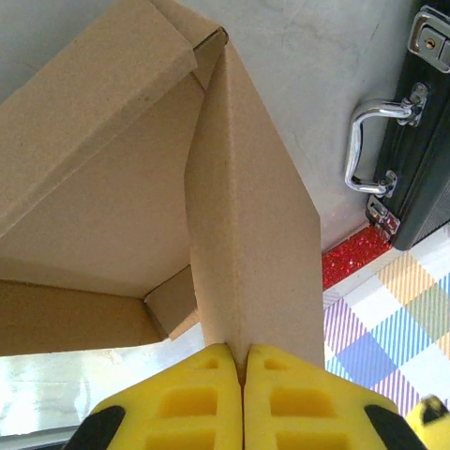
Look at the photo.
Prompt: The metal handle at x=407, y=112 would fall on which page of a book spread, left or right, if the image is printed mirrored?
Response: Left.

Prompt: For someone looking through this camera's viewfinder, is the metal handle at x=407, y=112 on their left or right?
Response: Right.

